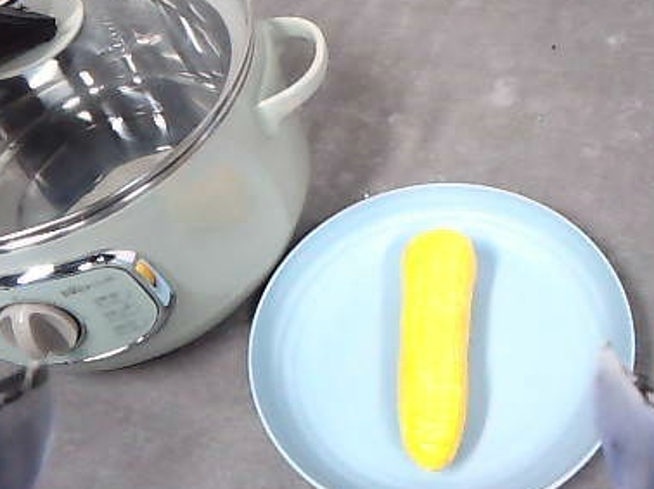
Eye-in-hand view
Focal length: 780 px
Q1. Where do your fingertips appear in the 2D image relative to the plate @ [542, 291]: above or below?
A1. Below

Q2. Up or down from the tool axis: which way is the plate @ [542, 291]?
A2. Down

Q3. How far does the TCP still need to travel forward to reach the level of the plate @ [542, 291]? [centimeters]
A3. Approx. 27.3 cm

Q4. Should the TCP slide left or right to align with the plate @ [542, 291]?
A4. Right

